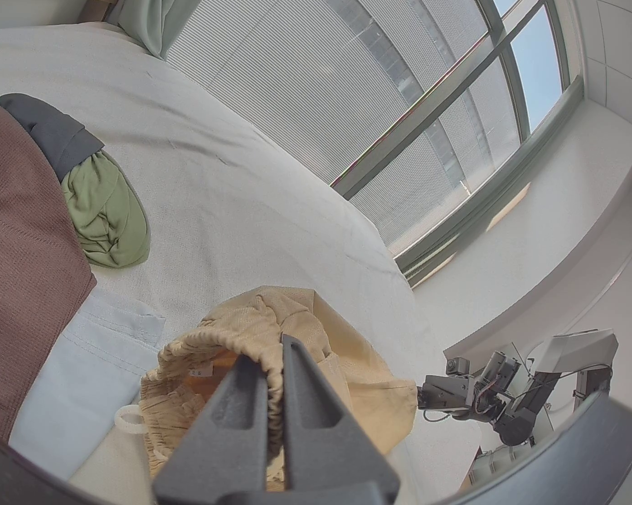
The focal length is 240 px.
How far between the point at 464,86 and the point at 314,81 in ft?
3.17

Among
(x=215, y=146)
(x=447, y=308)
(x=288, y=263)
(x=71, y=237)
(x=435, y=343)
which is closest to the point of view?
(x=71, y=237)

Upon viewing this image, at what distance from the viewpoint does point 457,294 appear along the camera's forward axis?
6.314 feet

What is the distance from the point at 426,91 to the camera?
4.187 ft

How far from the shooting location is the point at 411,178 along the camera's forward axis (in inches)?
63.74

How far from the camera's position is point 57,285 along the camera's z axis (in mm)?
118

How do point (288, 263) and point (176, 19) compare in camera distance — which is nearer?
point (288, 263)

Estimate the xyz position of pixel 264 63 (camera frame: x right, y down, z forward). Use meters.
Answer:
(-0.222, -0.930, 0.912)

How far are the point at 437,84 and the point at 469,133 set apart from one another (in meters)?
0.47

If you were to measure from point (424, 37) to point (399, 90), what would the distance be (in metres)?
0.37

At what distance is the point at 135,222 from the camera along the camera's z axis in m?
0.21

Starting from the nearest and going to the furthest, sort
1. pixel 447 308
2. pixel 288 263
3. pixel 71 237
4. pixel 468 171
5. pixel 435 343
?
pixel 71 237 < pixel 288 263 < pixel 435 343 < pixel 468 171 < pixel 447 308

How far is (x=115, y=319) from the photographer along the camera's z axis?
0.16m

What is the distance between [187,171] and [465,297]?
7.165 ft

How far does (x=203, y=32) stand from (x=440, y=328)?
2.58 meters

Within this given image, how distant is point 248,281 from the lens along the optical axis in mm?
346

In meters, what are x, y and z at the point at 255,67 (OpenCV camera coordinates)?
(-0.265, -0.909, 0.915)

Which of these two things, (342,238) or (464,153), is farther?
(464,153)

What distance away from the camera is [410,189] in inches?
66.71

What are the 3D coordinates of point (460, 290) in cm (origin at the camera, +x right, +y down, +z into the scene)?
(124.0, 34.4, 191.3)

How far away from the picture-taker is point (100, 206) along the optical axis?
0.17 meters

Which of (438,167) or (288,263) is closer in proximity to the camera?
(288,263)

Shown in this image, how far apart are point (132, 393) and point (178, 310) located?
10.3cm
